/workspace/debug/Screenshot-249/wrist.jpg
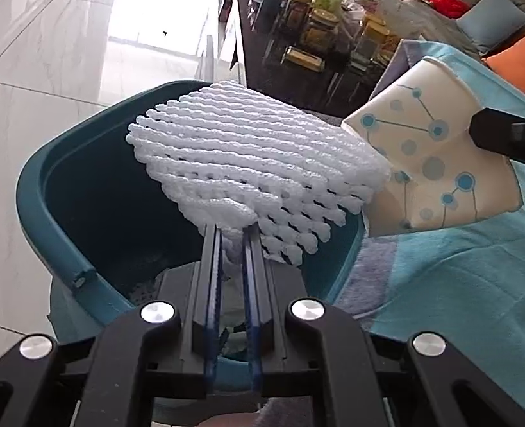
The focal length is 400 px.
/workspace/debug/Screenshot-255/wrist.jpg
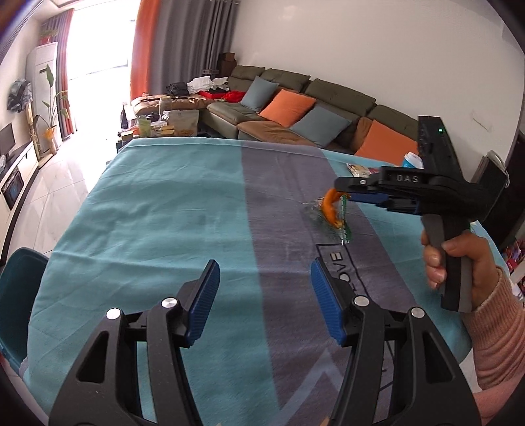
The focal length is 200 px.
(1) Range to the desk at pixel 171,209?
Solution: 181 mm.
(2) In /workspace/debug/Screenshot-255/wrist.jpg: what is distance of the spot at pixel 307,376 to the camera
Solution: 94 mm.
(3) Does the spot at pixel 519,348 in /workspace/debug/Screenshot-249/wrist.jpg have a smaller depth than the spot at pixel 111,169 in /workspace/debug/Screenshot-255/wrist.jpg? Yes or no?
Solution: Yes.
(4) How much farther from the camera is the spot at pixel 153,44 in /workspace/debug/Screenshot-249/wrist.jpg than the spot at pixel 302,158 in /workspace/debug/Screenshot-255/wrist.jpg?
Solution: 1114 mm.
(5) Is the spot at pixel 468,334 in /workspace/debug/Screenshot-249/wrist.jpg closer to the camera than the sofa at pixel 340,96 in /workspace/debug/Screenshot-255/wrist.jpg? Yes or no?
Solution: Yes.
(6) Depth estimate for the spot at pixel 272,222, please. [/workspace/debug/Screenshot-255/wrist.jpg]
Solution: 196 mm.
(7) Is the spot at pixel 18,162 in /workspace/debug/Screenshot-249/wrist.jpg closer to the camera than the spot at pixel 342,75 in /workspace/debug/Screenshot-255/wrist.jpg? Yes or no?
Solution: Yes.
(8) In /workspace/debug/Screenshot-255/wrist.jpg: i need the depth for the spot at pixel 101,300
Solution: 101 mm.
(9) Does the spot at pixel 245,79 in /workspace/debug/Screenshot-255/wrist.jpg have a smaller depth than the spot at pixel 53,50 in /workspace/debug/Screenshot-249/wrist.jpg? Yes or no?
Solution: No.
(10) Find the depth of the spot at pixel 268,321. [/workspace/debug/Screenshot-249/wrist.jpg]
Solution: 82 mm.
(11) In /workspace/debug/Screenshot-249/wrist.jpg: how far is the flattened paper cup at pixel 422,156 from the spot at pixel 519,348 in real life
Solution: 112 mm.
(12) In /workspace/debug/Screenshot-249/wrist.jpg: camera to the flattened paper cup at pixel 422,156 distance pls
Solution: 173 mm.
